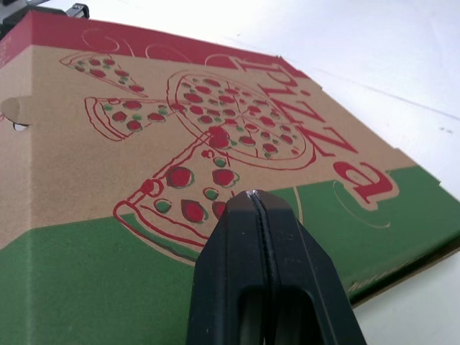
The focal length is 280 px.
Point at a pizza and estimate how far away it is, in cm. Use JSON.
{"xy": [117, 118], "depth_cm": 13.1}
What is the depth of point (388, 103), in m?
0.28
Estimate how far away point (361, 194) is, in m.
0.14
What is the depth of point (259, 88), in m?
0.21
